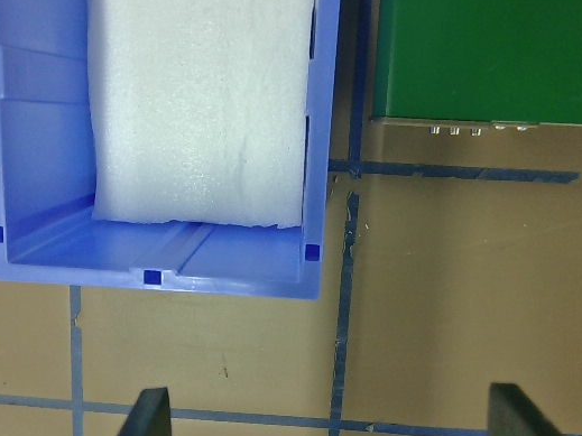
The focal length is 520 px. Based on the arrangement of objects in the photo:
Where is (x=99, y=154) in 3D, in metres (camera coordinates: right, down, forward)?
(-0.150, -0.050, 0.404)

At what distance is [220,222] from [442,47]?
20.7 cm

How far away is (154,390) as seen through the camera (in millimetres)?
142

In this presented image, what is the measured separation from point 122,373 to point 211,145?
0.764 feet

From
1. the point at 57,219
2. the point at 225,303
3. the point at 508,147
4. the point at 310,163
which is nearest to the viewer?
the point at 310,163

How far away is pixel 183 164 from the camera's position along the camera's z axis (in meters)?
0.40

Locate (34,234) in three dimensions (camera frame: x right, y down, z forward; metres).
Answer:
(-0.169, 0.011, 0.340)

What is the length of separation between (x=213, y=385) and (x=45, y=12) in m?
0.33

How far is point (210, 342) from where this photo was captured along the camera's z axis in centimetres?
46.8

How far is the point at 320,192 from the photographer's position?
0.30 m

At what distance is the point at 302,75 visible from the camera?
38.9 cm

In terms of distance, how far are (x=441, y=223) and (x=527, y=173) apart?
0.264 feet

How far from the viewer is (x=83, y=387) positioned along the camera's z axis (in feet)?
1.58

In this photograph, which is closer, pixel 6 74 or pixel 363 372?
pixel 6 74

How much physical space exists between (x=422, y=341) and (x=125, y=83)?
1.078 feet

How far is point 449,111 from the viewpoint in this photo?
351mm

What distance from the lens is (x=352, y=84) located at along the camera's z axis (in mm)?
420

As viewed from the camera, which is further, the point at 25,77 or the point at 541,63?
the point at 541,63

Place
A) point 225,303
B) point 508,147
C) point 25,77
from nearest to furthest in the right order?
point 25,77, point 508,147, point 225,303

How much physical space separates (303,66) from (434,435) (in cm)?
34.8

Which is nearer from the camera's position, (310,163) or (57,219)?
(310,163)

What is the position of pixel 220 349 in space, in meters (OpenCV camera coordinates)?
(-0.064, 0.118, 0.469)

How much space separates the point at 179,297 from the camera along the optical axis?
46.1 cm
